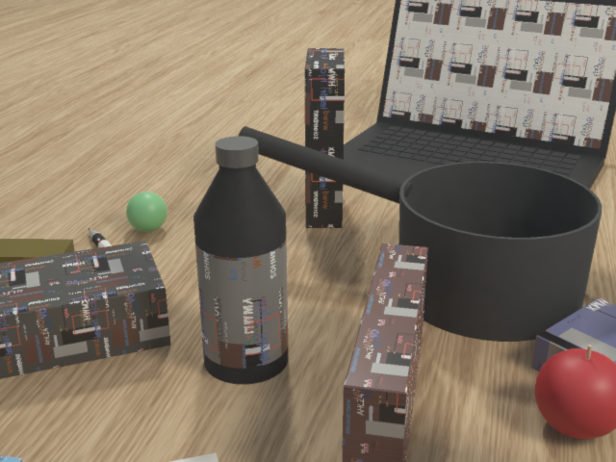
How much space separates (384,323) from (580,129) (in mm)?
619

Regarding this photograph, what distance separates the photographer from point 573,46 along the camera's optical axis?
3.319 feet

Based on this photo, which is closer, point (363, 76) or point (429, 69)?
point (429, 69)

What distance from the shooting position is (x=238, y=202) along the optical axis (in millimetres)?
544

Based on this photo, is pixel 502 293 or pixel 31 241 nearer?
pixel 502 293

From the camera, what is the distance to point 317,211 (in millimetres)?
837

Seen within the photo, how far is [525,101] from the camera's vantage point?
104.5cm

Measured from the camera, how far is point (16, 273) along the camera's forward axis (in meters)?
0.643

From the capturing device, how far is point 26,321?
23.31 inches

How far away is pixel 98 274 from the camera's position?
0.641 metres

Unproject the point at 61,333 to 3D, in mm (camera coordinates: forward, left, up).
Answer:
(606, 190, -79)

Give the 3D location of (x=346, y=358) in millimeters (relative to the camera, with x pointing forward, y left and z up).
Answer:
(627, -30, -102)

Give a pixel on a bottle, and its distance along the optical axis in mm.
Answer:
[242,269], 555 mm

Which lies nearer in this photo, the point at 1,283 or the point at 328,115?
the point at 1,283

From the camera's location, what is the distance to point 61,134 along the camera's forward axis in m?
1.135

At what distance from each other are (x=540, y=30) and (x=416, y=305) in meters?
0.630

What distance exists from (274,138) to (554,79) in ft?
1.513

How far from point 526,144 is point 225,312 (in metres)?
0.618
